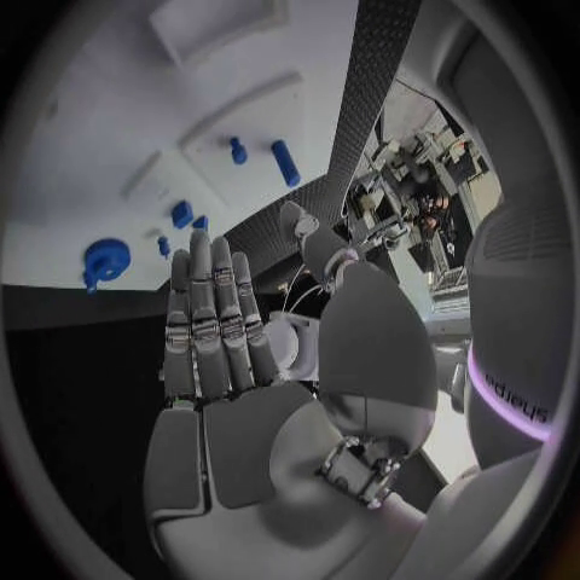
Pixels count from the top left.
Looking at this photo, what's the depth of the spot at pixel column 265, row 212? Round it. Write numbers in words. twenty-eight centimetres
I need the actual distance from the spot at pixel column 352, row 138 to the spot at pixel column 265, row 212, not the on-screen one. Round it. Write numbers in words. eighteen centimetres
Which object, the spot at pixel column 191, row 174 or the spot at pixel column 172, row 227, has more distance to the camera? the spot at pixel column 172, row 227
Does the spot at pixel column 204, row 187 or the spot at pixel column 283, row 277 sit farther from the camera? the spot at pixel column 283, row 277
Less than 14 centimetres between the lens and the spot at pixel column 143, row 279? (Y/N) N
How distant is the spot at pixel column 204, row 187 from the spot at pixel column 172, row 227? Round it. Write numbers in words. seven centimetres
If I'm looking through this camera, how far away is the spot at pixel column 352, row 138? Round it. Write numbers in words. nineteen centimetres
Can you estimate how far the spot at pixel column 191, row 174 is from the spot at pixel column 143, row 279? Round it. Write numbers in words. twenty centimetres
